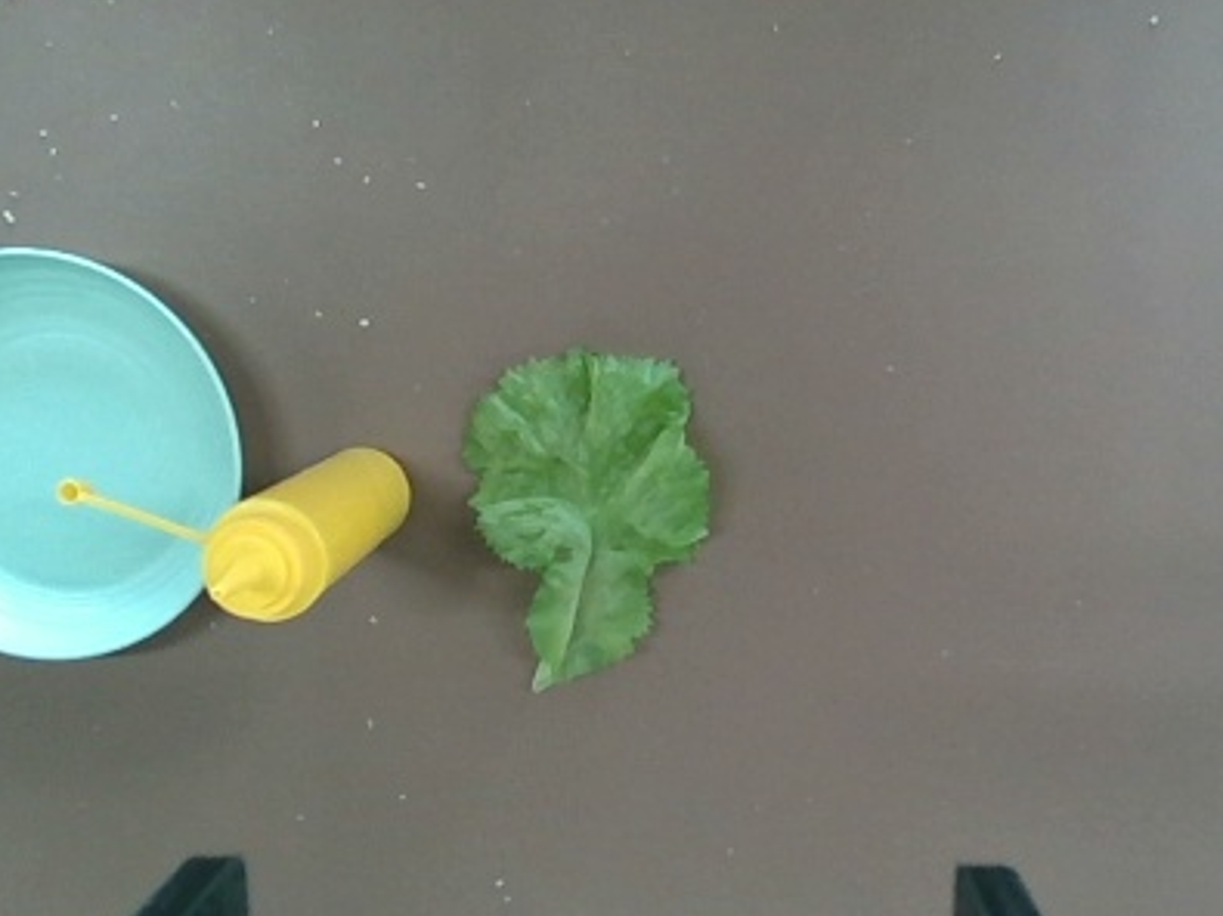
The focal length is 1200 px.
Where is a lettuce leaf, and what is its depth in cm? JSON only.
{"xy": [592, 496], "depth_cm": 57.8}
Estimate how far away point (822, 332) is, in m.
0.576
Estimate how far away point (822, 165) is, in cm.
56.4
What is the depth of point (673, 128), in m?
0.563
